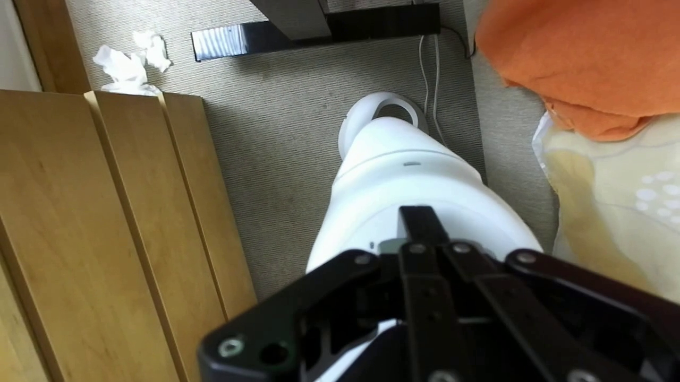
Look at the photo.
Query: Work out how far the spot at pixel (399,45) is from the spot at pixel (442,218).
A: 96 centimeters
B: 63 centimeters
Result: A
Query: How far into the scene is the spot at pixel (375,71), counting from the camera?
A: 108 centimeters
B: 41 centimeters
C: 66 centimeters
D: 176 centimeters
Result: A
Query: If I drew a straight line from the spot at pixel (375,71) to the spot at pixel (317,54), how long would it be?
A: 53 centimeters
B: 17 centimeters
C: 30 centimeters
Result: B
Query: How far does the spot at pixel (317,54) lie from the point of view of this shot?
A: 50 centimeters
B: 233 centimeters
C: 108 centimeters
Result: C
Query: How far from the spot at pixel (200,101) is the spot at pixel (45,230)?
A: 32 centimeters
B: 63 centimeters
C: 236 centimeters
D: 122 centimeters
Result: B
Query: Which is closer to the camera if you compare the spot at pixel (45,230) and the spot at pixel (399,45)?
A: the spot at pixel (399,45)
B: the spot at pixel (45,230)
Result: B
